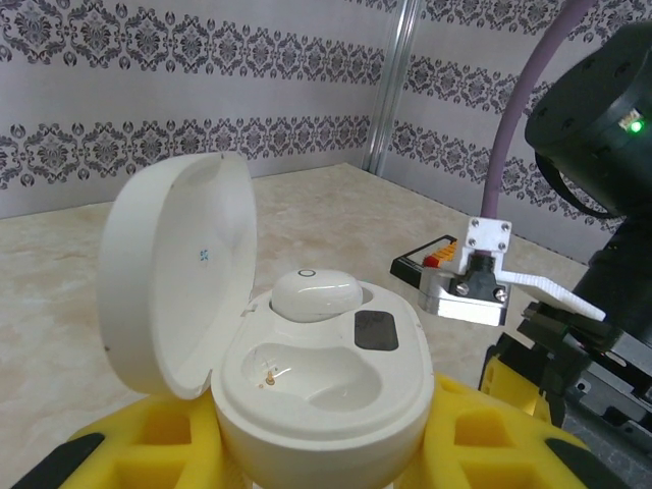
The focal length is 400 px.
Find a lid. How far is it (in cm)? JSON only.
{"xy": [177, 254], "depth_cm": 7.5}
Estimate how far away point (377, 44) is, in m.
0.789
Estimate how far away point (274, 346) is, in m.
0.077
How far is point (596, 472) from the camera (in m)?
0.054
